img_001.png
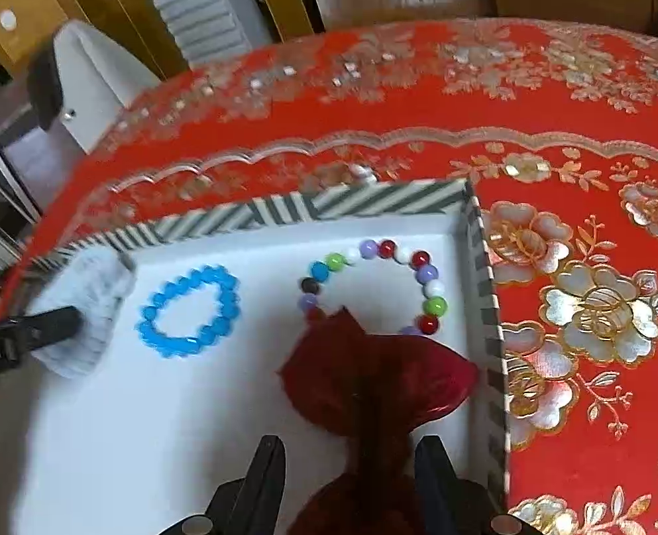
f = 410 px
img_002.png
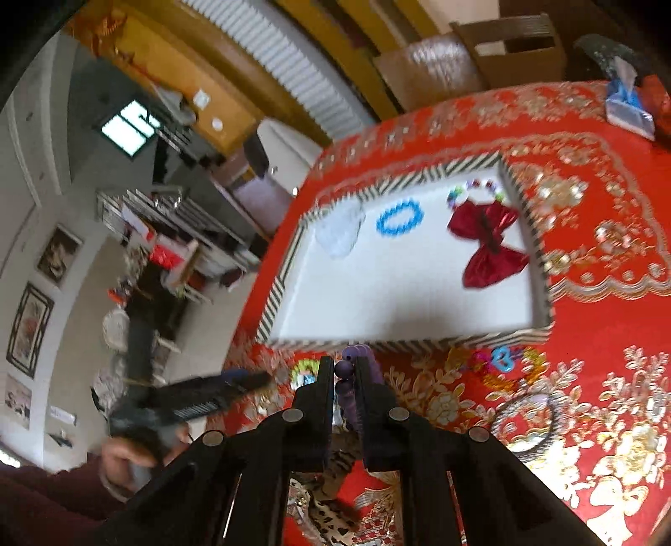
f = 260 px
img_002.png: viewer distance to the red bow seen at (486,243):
0.21 m
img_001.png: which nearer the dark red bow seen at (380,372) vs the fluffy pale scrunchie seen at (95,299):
the dark red bow
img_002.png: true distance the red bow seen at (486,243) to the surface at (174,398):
0.31 m
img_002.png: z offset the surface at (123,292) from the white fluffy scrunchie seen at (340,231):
2.35 m
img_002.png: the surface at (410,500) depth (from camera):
0.04 m
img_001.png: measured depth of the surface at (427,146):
0.26 m
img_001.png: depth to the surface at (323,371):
0.16 m
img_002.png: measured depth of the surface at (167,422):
0.16 m
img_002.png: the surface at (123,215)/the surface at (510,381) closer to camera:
the surface at (510,381)
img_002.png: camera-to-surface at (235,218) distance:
2.26 m
